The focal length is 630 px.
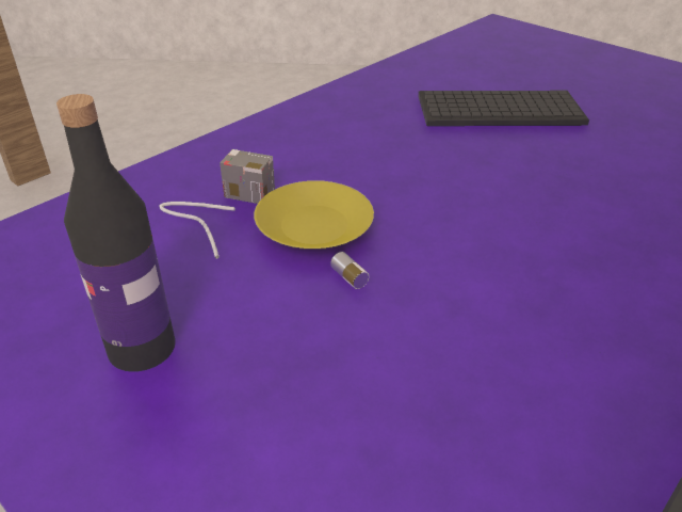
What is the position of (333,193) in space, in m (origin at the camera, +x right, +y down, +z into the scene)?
(-0.012, -0.094, 0.953)

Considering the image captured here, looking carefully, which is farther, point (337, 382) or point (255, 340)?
point (255, 340)

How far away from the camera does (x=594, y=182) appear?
101.2 centimetres

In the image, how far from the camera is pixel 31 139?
2.597 m

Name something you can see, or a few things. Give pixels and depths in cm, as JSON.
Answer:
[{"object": "box", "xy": [247, 176], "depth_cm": 93.1}, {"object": "battery", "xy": [350, 270], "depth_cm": 79.7}, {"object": "bottle", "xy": [113, 248], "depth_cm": 59.1}, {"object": "plate", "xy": [313, 214], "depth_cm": 92.8}]

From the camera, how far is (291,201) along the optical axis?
3.099 feet

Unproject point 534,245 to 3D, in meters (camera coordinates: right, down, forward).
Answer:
(0.270, -0.014, 0.880)

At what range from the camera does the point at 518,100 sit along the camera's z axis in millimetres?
1213

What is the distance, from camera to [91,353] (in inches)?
28.15

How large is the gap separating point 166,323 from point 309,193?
0.344m

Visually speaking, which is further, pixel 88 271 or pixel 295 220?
pixel 295 220

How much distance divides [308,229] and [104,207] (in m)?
0.365

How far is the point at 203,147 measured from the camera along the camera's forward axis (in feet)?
3.586

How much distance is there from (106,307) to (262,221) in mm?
300

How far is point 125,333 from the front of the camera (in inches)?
25.88

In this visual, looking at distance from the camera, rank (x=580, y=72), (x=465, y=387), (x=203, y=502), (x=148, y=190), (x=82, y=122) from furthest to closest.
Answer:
(x=580, y=72) → (x=148, y=190) → (x=465, y=387) → (x=203, y=502) → (x=82, y=122)

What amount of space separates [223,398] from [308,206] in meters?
0.366

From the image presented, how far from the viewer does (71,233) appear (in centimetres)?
58.6
